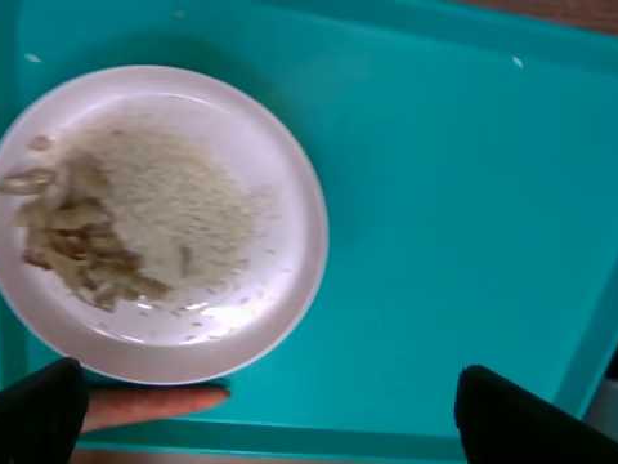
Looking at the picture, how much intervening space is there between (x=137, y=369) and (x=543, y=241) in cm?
27.7

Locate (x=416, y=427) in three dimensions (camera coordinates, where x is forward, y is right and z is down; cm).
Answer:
(32.7, 8.2, 15.0)

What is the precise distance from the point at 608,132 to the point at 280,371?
0.26 meters

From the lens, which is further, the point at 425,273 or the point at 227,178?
the point at 425,273

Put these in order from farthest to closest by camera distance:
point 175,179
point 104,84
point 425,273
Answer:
1. point 425,273
2. point 175,179
3. point 104,84

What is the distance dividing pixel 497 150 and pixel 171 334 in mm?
233

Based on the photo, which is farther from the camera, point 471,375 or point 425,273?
point 425,273

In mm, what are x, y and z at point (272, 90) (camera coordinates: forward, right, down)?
(229, -21, -78)

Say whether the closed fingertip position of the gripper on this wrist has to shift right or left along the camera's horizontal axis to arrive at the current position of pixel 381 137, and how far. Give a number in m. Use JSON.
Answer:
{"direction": "right", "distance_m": 0.051}

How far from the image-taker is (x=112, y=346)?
25.5 cm

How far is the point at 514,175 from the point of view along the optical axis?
270mm

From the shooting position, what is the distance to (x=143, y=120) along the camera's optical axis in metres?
0.22

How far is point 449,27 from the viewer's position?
0.23m

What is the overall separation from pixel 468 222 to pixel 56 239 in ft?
0.80

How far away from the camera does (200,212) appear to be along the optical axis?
230 mm

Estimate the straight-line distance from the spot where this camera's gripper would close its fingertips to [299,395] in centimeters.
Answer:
22.1

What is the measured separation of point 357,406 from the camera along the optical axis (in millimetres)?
311

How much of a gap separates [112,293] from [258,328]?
0.09m

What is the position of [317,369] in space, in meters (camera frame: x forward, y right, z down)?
(0.295, 0.005, 0.096)

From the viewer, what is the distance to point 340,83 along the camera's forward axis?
234mm

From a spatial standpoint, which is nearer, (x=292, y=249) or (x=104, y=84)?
(x=104, y=84)

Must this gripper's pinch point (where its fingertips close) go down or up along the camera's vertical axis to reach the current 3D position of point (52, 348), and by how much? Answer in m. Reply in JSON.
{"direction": "down", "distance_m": 0.035}

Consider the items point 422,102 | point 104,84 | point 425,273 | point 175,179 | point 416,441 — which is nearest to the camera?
point 104,84

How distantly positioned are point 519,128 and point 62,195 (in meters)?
0.27

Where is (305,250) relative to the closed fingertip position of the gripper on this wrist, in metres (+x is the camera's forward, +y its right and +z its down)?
(0.156, 0.007, -0.023)

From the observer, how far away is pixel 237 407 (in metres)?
0.29

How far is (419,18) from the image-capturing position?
0.23 metres
